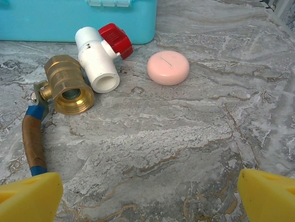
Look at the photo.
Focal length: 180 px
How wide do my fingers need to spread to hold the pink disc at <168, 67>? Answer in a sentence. Measured across, the pink disc at <168, 67> comes to 4.9 cm.
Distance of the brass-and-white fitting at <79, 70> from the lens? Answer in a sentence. In camera coordinates, the brass-and-white fitting at <79, 70> has a depth of 18.7 cm.
